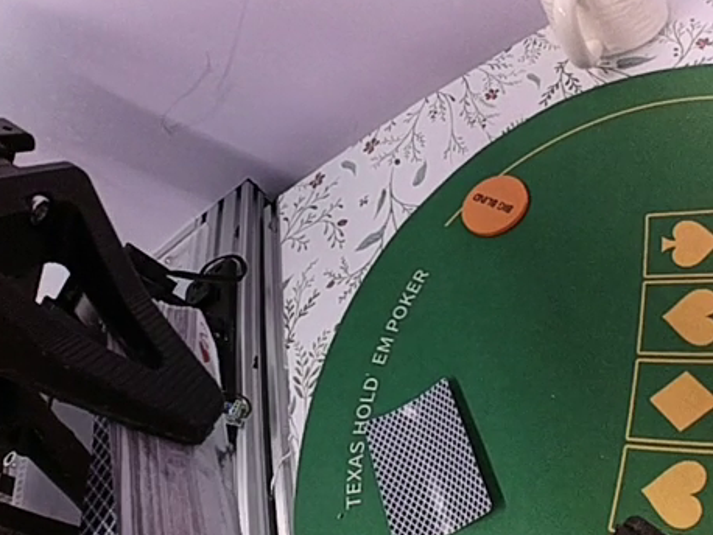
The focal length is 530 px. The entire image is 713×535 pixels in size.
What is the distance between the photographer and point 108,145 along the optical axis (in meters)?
0.55

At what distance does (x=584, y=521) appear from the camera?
21.5 centimetres

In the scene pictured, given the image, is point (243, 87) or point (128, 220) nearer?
point (243, 87)

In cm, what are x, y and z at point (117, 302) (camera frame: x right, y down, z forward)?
(-5.3, 0.7, 10.9)

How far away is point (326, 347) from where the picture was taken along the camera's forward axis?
38.3 centimetres

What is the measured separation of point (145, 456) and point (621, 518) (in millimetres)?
215

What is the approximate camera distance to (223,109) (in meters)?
0.54

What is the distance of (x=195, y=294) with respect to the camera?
1.648ft

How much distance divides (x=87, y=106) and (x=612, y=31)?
0.51 meters

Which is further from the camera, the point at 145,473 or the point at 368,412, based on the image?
the point at 368,412

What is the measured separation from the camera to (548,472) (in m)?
0.24

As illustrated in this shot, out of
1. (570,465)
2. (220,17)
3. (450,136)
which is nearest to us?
(570,465)

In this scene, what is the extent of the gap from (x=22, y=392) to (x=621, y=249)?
0.30m

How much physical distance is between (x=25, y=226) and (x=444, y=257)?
0.942 ft

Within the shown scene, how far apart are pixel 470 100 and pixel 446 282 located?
184 millimetres

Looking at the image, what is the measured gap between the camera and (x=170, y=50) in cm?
47.8

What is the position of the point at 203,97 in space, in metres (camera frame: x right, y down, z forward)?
(-0.161, -0.178, 0.522)

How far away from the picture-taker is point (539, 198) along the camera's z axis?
33.5 cm

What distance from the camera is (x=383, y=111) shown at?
21.75 inches

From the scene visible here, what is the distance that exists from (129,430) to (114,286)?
1.34 inches

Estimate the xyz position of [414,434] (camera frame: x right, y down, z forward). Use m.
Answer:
(0.034, 0.097, 0.297)

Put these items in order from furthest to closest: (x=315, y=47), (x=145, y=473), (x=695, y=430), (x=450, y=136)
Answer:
(x=315, y=47)
(x=450, y=136)
(x=695, y=430)
(x=145, y=473)
